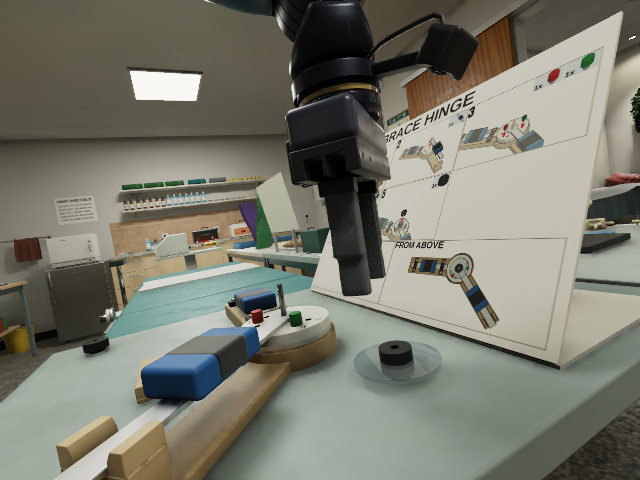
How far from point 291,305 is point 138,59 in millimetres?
3009

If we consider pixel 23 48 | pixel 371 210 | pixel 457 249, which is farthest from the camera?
pixel 23 48

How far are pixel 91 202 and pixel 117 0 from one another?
2945 millimetres

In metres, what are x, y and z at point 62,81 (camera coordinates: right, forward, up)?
(-2.251, 2.751, 1.386)

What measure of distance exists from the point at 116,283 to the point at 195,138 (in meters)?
2.31

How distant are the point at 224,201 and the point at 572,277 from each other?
187.35 inches

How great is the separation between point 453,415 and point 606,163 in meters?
5.60

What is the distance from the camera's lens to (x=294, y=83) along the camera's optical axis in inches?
9.11

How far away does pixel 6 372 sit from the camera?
286.6 cm

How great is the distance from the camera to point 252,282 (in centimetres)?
127.0

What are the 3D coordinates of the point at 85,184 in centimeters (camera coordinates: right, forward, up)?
(-305.9, 410.5, 72.4)

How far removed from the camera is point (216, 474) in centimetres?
17.2

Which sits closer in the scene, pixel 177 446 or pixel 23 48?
pixel 177 446

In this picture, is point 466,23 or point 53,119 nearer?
point 466,23

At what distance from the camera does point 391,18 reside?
101.91 inches

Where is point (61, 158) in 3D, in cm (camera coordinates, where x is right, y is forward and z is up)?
(-328.7, 400.1, 103.6)

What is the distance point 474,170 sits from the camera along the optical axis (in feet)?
1.14

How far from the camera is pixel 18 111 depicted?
10.344 feet

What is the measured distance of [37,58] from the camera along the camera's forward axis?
239.5cm

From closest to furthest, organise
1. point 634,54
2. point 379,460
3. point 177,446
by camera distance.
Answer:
point 379,460
point 177,446
point 634,54

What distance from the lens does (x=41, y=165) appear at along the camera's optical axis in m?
3.91

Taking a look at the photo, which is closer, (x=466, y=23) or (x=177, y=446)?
(x=177, y=446)

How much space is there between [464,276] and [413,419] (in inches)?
6.37
